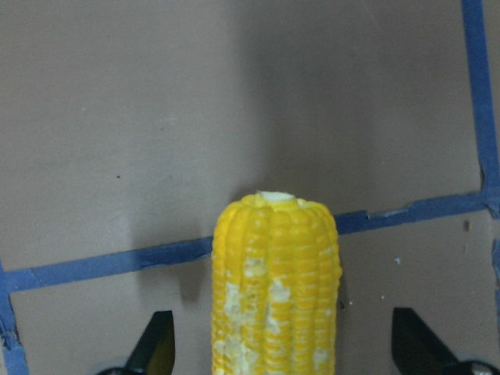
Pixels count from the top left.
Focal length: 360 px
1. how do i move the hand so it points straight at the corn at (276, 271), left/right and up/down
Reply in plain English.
Slide 0.4 cm left and 3.4 cm up.
